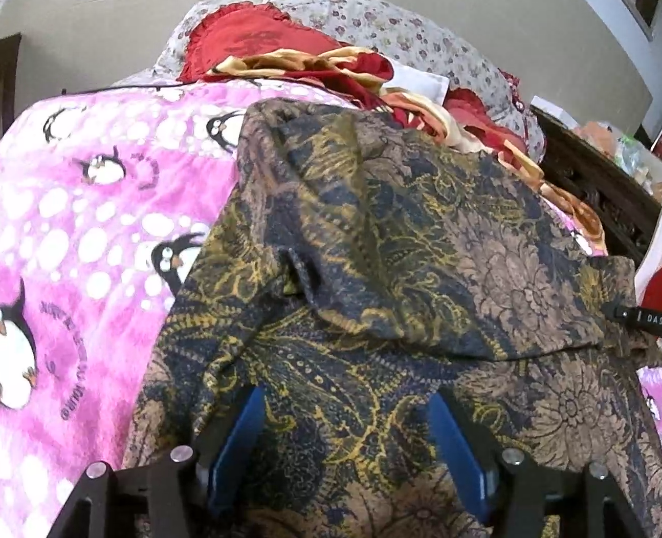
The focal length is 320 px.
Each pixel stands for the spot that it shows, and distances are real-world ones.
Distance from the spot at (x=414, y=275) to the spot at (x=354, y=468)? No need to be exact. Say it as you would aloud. Eleven centimetres
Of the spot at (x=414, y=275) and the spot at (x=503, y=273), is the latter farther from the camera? Yep
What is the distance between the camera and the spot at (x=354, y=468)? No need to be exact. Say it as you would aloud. Ten centimetres
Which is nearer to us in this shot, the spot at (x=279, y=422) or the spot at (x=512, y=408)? The spot at (x=279, y=422)
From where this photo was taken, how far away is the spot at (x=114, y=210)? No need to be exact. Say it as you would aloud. Fourteen centimetres
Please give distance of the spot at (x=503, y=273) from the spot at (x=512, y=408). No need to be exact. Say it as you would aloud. Eleven centimetres
